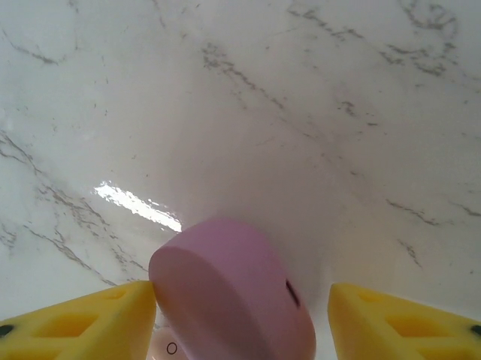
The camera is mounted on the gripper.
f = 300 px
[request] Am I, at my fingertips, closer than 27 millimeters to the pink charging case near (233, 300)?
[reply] Yes
